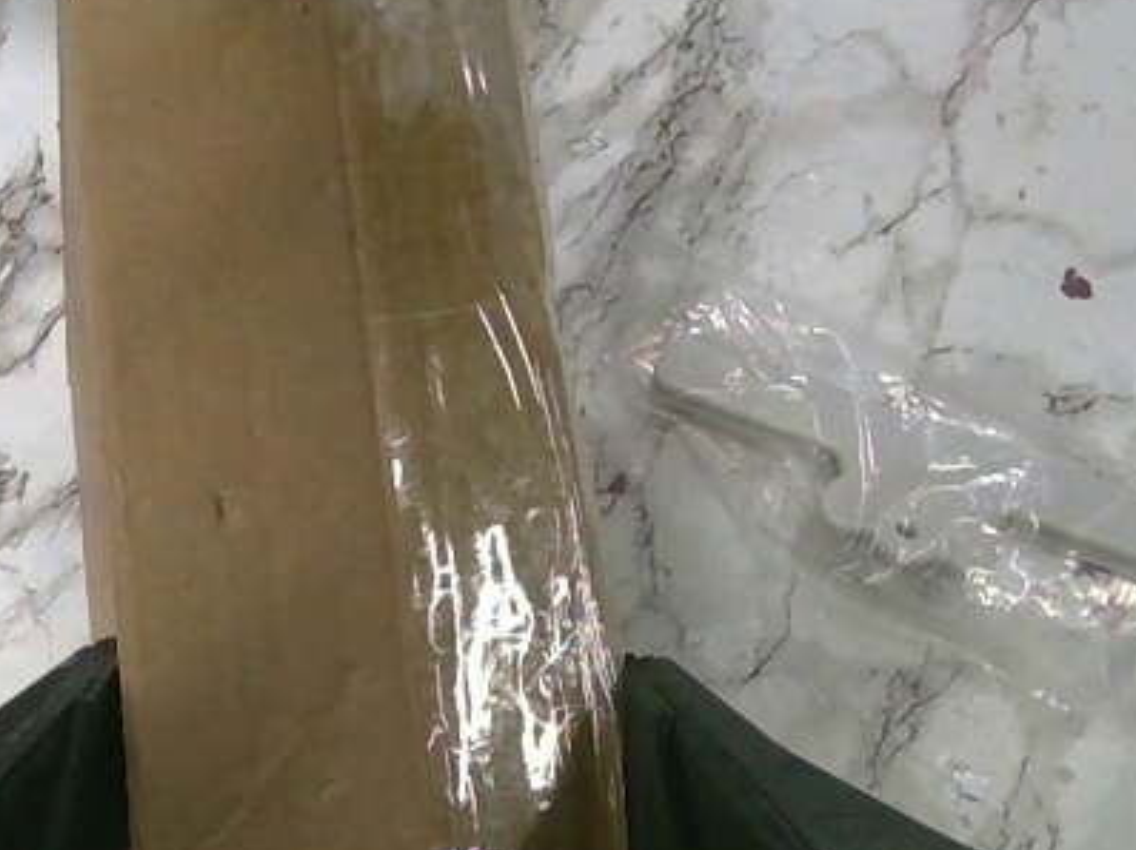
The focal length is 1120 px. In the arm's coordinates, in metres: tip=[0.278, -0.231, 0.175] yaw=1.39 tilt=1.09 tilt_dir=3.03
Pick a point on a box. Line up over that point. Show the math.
Box: at (341, 514)
Going straight down, the gripper lands at: (384, 682)
Gap right in the picture ≈ -0.002 m
Gap up in the picture ≈ 0.019 m
Picture right, in the arm's axes = (cos(yaw), sin(yaw)) = (cos(1.39), sin(1.39)) = (0.180, 0.984)
Picture up, in the arm's axes = (-sin(yaw), cos(yaw)) = (-0.984, 0.180)
Move = gap right * picture right + gap up * picture up = -0.002 * (0.180, 0.984) + 0.019 * (-0.984, 0.180) = (-0.019, 0.001) m
New position = tip + move = (0.278, -0.231) + (-0.019, 0.001) = (0.259, -0.230) m
Distance to move = sqrt((-0.019)^2 + 0.001^2) = 0.019 m
Lined up already (within 0.02 m)? 0.019 < 0.02, so yes
